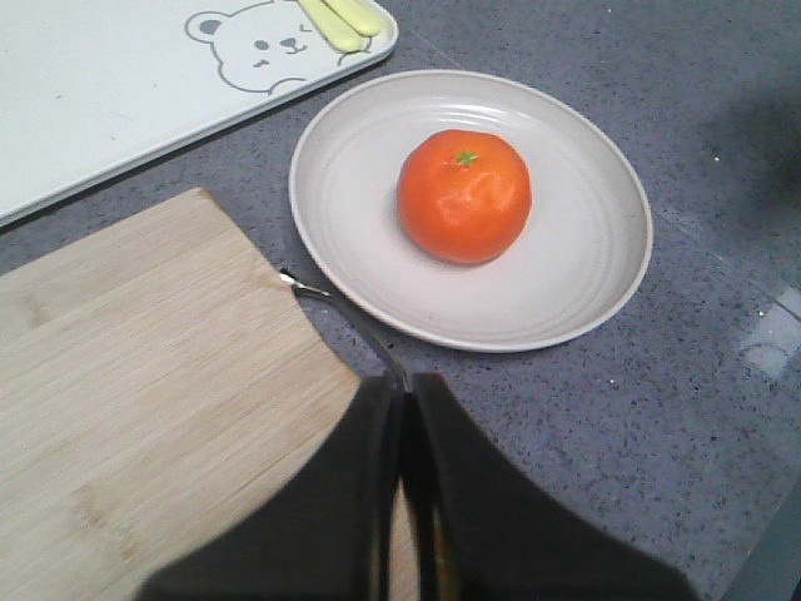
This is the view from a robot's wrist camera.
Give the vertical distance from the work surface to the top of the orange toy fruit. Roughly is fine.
Its top is 6 cm up.
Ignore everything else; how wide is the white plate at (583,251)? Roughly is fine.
About 19 cm.
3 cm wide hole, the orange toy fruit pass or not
no
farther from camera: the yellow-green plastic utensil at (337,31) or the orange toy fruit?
It's the yellow-green plastic utensil.
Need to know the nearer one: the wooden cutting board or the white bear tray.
The wooden cutting board is closer to the camera.
